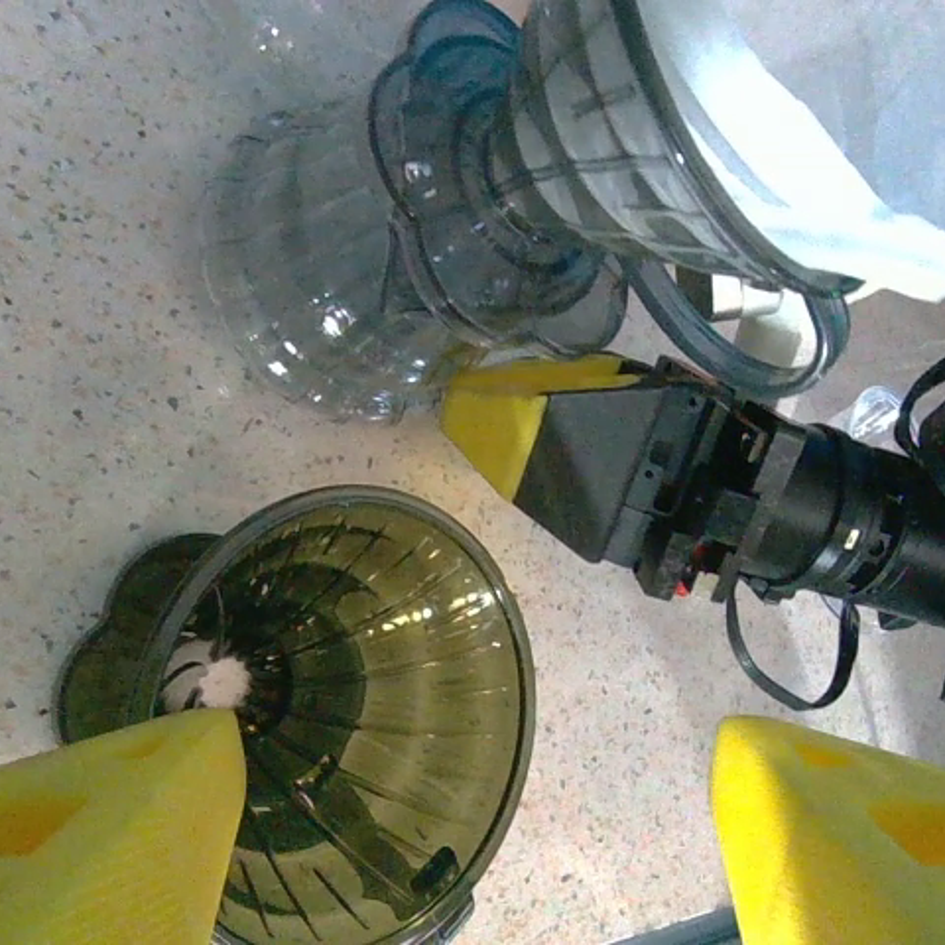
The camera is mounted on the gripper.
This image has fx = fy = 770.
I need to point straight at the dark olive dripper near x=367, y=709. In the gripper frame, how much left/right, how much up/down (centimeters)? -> left 3.1; down 9.0
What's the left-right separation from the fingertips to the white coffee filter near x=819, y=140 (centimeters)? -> right 5.4
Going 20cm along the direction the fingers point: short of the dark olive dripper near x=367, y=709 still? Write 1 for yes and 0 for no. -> 0
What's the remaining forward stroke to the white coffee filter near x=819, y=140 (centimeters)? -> 6.4
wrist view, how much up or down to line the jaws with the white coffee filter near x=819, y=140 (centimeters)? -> up 6.5
